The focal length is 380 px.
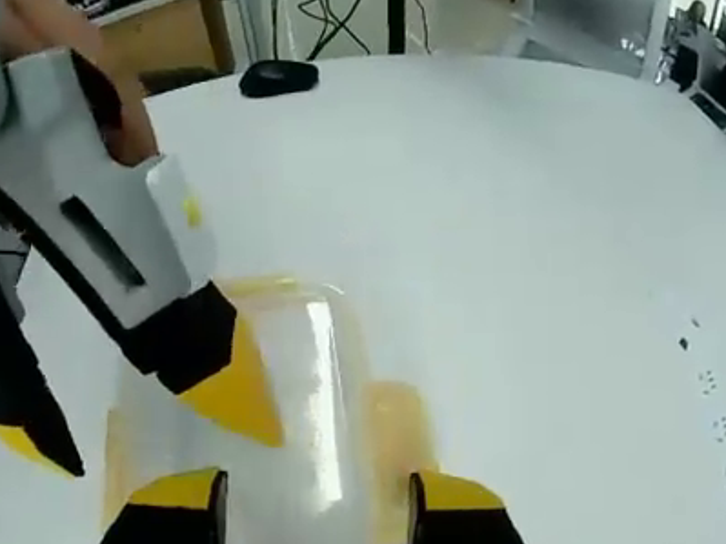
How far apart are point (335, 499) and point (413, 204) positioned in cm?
22.3

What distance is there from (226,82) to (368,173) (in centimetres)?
29.4

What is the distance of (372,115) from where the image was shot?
1.277 feet

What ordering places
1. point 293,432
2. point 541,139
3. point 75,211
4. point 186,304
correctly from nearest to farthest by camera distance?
point 75,211
point 186,304
point 293,432
point 541,139

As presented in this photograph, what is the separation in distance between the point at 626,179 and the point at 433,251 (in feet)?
0.858

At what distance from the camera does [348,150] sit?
1.152 feet

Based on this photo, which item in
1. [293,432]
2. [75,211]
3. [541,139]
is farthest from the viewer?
[541,139]

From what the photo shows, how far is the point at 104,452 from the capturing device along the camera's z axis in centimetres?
18.4

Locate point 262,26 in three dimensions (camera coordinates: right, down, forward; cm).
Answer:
(-44.5, -121.3, 155.5)

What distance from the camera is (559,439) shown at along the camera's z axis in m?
0.195

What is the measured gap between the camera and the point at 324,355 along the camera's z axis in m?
0.230

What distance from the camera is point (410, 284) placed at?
0.261 meters

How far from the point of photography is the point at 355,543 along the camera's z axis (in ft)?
0.540

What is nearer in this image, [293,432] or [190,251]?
[190,251]

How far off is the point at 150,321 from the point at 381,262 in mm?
202

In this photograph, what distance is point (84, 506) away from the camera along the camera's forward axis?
160mm

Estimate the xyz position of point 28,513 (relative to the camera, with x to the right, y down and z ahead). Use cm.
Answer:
(-22.3, 16.9, 14.6)

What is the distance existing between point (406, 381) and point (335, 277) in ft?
0.287

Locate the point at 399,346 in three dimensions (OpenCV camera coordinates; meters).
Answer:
(0.023, 0.046, 0.233)

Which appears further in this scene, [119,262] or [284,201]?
[284,201]

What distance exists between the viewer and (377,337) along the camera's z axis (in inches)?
9.34

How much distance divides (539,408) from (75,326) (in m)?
0.338

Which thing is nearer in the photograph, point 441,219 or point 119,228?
point 119,228
